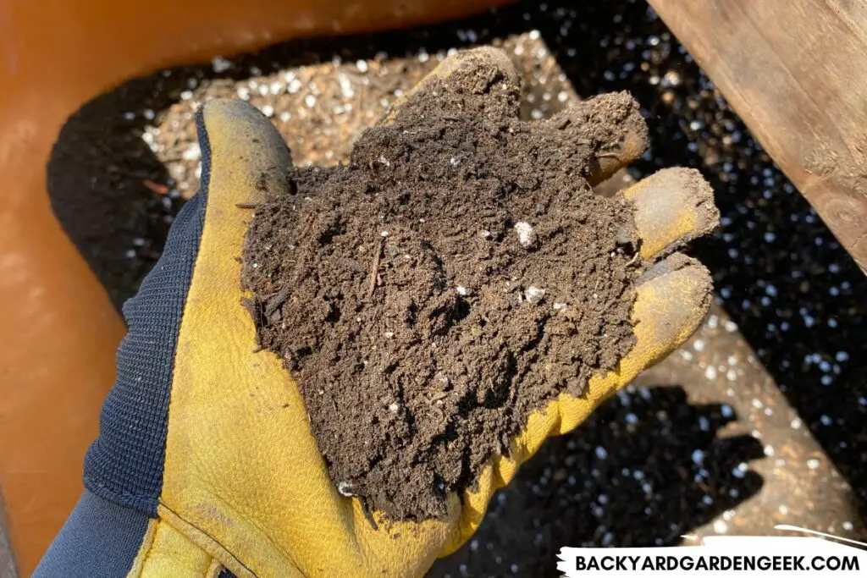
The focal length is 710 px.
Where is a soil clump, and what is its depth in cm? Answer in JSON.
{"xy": [447, 282], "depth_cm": 22.3}
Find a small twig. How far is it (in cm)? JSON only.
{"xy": [375, 267], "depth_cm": 21.2}
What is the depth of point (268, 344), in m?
0.210
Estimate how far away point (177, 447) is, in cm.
20.1
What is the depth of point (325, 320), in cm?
21.1
